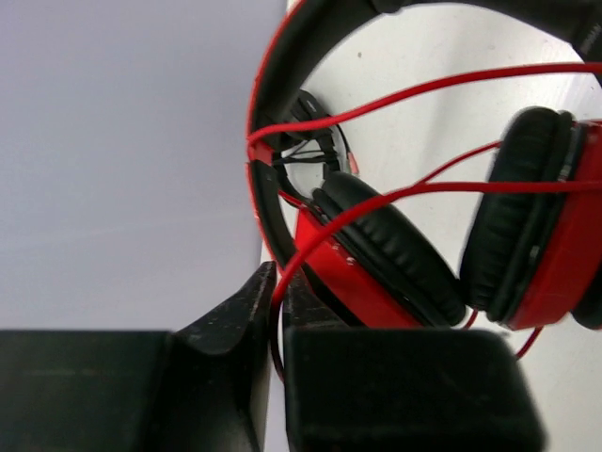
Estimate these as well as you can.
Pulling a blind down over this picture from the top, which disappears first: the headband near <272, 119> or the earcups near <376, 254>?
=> the headband
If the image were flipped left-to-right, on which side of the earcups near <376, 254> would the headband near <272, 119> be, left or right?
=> right
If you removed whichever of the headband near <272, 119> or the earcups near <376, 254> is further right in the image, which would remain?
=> the headband
